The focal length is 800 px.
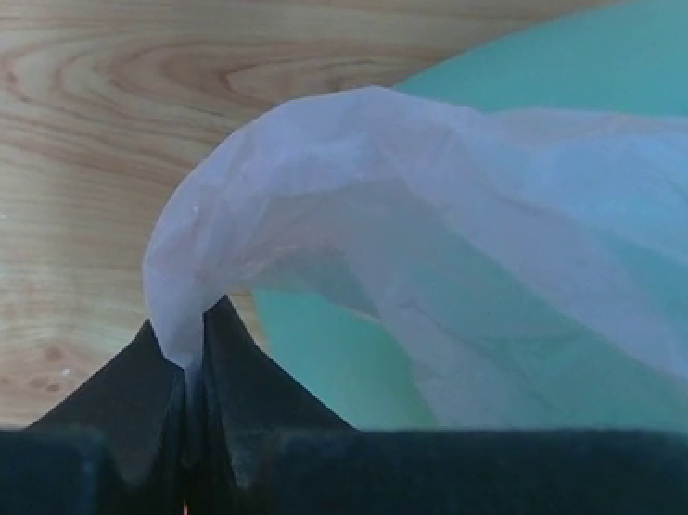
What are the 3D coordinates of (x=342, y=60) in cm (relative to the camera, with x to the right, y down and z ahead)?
(-0.1, -6.9, 28.1)

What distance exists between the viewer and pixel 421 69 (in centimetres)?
29.4

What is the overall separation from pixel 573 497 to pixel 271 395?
6.1cm

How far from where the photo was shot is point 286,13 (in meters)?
0.270

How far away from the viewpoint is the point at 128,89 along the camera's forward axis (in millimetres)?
252

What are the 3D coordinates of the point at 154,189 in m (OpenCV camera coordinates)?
(-0.063, -0.023, 0.262)

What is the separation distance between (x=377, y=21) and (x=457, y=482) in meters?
0.265

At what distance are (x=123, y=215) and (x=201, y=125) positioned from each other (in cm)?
4.0

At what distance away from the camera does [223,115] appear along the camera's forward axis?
26.7 centimetres

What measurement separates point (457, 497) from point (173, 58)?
0.794 feet

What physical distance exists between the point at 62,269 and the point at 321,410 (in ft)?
0.616

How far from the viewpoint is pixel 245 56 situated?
0.266 metres

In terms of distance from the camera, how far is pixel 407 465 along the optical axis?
35 millimetres

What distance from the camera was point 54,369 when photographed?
25.8 centimetres

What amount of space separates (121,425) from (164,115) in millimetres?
192

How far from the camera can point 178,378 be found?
0.098 m

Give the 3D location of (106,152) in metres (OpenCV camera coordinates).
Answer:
(-0.078, -0.034, 0.253)

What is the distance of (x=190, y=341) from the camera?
4.40 inches
